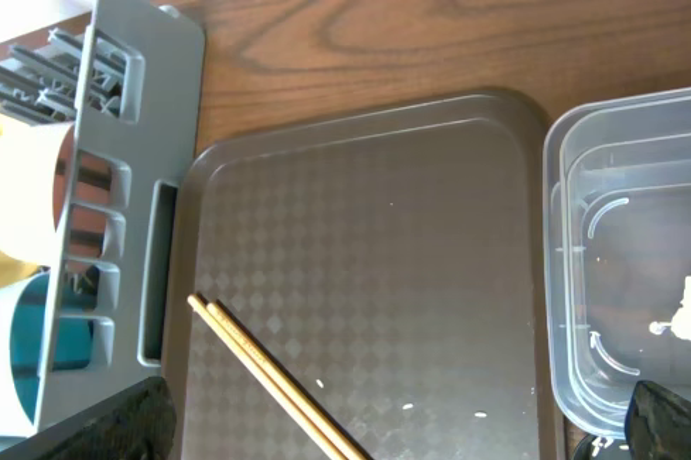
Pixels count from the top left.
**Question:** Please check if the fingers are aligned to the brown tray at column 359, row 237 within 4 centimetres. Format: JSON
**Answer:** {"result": false}

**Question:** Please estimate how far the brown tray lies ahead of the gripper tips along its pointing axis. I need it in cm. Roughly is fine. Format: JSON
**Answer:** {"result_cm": 23}

